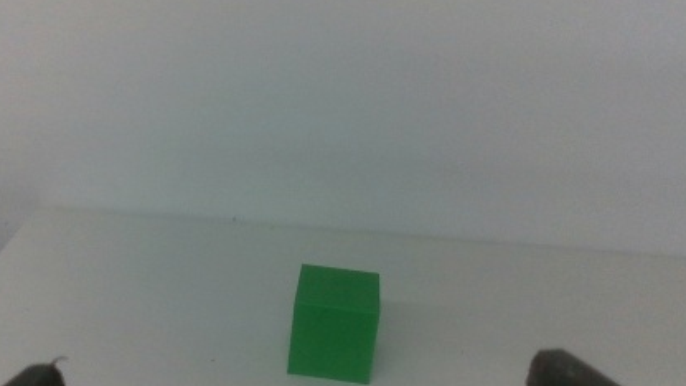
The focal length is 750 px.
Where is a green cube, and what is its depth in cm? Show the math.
Pixel: (335, 301)
Endpoints: (328, 379), (342, 269)
Apparent size = sqrt((342 - 328)**2 + (379 - 269)**2) = 111 px
True size ~ 6.9 cm
Depth = focal length * true size / apparent size = 750 * 6.9 / 111 = 46.6 cm
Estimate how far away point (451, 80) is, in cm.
60.4
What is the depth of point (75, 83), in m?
0.606
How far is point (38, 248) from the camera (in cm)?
58.4
